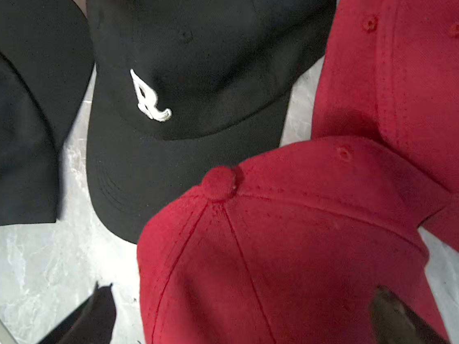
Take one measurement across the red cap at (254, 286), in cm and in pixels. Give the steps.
Physical size ≈ 13.4 cm
Opposite edges: (141, 312), (426, 249)
Apparent size = sqrt((426 - 141)^2 + (312 - 249)^2) = 292 px
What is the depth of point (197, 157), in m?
0.215
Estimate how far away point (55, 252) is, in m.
0.247
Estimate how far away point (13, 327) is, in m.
0.244
